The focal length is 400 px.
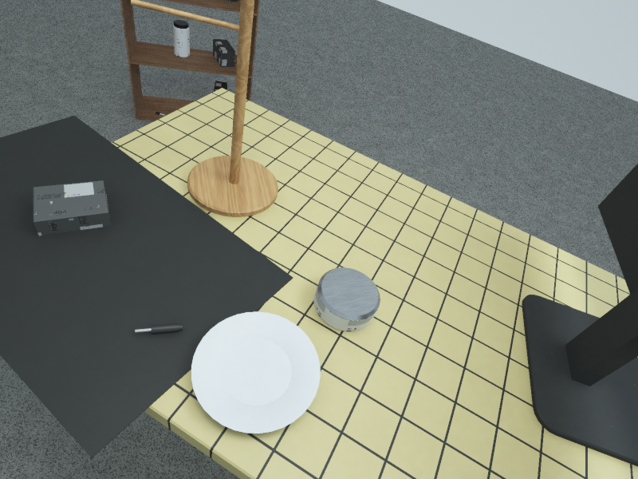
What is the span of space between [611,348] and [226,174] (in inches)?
23.28

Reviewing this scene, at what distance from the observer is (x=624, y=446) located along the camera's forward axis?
1.581 ft

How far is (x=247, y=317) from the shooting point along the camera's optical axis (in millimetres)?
490

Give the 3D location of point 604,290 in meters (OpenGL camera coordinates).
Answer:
(0.490, -0.087, -0.689)

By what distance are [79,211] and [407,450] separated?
1.643ft

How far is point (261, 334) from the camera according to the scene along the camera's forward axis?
48.6 cm

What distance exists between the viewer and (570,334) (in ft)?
1.932

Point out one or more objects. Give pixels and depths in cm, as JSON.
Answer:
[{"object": "plug", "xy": [162, 329], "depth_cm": 46.1}, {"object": "plate", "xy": [255, 372], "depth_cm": 45.4}, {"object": "box", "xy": [70, 207], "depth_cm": 53.3}, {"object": "can", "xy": [346, 299], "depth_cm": 51.5}]

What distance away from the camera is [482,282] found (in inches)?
25.20

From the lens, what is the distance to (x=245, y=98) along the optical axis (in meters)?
0.554

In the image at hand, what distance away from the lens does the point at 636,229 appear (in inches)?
21.76

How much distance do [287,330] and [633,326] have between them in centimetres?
40.3

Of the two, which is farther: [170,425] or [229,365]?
[229,365]

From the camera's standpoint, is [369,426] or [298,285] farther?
[298,285]

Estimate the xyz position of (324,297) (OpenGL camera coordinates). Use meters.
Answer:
(0.007, -0.074, -0.510)

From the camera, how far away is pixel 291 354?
0.476m

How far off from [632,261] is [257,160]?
596 millimetres

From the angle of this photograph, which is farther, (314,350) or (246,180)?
(246,180)
